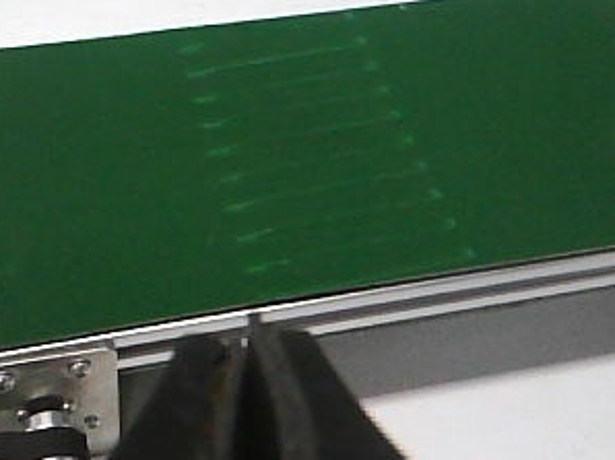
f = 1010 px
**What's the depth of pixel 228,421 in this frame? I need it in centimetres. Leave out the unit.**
9.9

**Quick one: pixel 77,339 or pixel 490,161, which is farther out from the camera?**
pixel 490,161

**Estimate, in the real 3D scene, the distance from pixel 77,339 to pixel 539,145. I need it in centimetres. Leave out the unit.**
19.3

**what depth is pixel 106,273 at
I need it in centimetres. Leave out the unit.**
34.1

